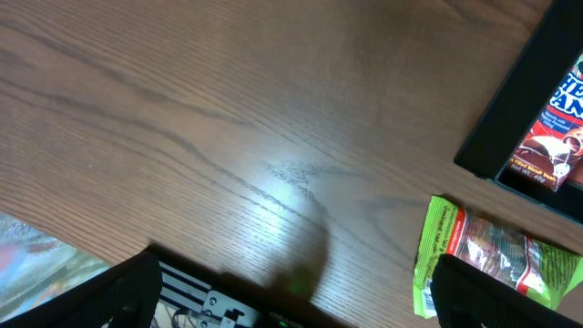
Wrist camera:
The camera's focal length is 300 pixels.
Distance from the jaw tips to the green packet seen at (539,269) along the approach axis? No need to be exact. 6 in more.
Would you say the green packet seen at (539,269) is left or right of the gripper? Easy: right.
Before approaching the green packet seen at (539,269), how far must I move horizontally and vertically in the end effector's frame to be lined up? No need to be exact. It's 10 in to the right and 6 in down in the gripper's frame.
